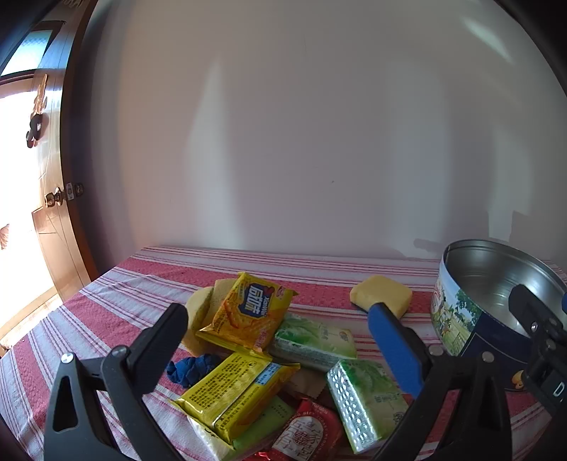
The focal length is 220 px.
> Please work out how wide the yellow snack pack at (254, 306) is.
Roughly 4.7 cm
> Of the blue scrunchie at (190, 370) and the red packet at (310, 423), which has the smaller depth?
The red packet
